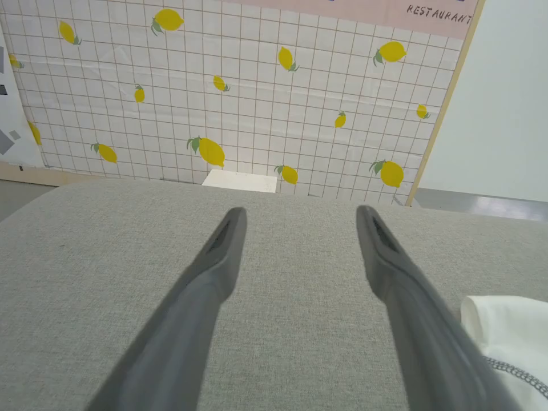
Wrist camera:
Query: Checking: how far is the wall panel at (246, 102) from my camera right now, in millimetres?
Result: 825 millimetres
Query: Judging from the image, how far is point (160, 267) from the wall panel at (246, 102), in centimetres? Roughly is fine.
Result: 66 centimetres
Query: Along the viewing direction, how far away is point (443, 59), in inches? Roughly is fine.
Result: 28 inches
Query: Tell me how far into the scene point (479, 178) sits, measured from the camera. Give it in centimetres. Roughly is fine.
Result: 109 centimetres
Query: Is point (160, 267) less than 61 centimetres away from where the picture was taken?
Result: Yes
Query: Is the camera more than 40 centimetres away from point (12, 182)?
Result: Yes
